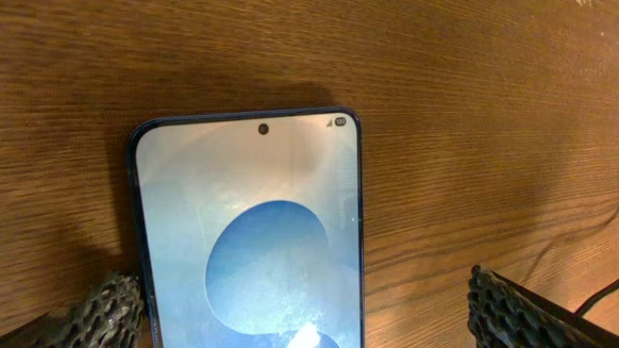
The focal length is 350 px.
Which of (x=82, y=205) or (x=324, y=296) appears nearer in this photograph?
(x=82, y=205)

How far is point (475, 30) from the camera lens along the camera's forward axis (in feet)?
0.544

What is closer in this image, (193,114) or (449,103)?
(193,114)

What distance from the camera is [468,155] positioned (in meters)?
0.177

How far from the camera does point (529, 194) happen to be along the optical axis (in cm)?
21.9

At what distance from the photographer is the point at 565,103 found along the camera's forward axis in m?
0.228

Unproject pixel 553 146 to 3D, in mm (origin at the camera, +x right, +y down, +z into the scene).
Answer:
(162, -18, 227)

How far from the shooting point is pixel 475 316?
3.75 inches

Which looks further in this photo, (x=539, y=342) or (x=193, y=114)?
(x=193, y=114)

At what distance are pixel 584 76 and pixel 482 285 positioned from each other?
0.229 m

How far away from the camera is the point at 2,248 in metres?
0.083

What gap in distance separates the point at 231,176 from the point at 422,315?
0.433ft

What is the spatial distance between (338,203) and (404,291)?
0.074 metres

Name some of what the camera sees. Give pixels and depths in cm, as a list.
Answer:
- phone [251,231]: 10.5 cm

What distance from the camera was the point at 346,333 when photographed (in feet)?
0.425

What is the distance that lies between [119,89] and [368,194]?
0.097m

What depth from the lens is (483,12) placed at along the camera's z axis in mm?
167

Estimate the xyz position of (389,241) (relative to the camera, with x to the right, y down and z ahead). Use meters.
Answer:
(0.036, 0.030, 0.154)
